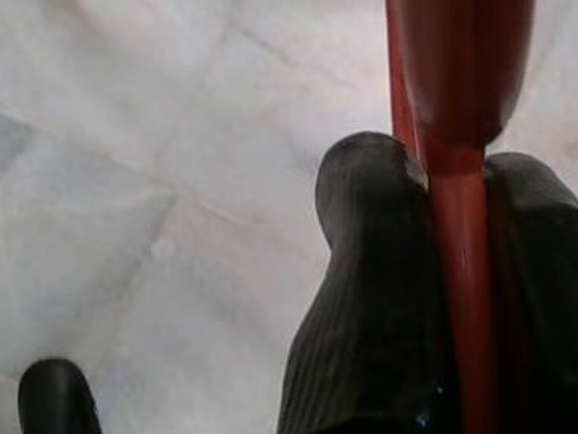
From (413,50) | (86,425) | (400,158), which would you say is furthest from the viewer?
(86,425)

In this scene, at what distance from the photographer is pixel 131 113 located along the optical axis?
2.366 ft

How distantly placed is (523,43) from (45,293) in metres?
0.69

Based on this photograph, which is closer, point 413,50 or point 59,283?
point 413,50

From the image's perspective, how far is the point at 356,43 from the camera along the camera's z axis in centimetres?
70.2

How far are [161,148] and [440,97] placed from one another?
663 mm

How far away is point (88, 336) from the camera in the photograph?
0.68 meters

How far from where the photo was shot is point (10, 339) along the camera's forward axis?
0.69 meters

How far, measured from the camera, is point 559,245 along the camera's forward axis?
6.5 centimetres

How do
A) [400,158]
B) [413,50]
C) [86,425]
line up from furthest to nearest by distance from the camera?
1. [86,425]
2. [400,158]
3. [413,50]

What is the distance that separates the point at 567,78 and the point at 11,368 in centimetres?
66.2

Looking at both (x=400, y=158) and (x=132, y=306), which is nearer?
(x=400, y=158)

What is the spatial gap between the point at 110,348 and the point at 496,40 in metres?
0.66

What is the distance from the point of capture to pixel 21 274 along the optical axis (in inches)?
27.62

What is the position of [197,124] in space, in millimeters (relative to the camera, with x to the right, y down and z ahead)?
(-97, -101, 708)

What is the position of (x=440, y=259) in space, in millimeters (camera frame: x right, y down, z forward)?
(18, 5, 72)

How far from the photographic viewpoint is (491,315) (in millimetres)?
70

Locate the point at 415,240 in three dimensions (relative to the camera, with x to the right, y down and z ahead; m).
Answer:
(0.015, 0.003, 0.072)

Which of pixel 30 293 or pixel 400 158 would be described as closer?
pixel 400 158

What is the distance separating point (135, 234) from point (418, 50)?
0.65 metres

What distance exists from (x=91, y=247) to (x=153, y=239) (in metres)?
0.07

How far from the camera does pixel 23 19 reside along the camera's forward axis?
761 mm

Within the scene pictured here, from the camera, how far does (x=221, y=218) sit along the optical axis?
68.5 centimetres
